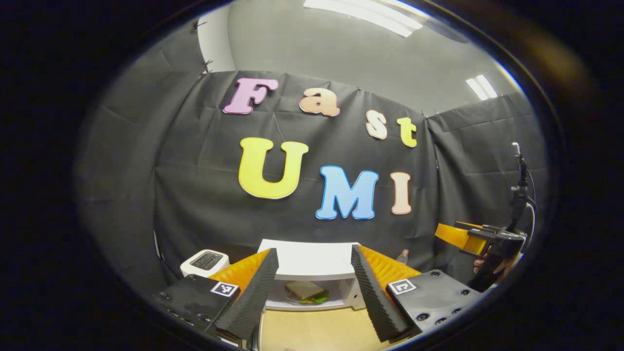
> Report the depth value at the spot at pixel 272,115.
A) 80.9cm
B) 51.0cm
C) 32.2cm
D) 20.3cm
A
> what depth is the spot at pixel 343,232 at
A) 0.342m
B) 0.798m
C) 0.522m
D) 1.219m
B
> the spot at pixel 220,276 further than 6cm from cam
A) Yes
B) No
A
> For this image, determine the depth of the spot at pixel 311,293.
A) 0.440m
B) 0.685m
A
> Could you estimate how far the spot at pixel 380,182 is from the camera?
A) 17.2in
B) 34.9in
B
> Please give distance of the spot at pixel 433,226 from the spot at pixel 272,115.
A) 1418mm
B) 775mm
A
